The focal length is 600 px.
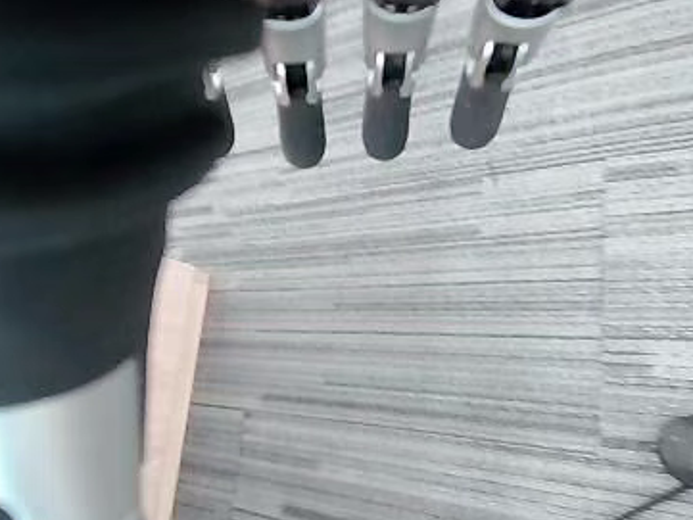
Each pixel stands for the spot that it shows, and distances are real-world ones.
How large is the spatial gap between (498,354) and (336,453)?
0.708 feet

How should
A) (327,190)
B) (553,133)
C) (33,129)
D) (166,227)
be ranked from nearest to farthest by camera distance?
1. (33,129)
2. (166,227)
3. (553,133)
4. (327,190)

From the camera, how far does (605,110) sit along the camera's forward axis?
64.9 cm

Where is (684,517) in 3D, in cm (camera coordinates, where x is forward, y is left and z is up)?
(53.2, -28.3, -21.8)

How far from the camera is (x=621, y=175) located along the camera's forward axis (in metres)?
0.625

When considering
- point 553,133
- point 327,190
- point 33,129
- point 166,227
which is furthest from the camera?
point 327,190

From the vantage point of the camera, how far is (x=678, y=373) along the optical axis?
1.848 feet

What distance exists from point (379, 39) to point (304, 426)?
24.43 inches

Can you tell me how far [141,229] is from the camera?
2.44 inches

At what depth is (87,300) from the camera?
0.200 feet

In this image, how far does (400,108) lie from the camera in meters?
0.185

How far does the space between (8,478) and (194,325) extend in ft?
2.566

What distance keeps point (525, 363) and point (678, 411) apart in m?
0.131

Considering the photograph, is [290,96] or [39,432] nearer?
[39,432]

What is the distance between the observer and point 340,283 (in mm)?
739

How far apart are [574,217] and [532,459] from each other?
0.240m

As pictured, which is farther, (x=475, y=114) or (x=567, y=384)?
(x=567, y=384)

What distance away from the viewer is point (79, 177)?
0.176 feet

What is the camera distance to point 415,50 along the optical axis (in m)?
0.162

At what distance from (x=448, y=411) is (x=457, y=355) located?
6.0cm

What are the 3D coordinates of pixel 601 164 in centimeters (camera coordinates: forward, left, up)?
(63.6, -24.3, 9.0)

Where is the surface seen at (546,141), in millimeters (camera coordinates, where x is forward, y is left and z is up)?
(668, -201, 119)

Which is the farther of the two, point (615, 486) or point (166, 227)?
point (615, 486)
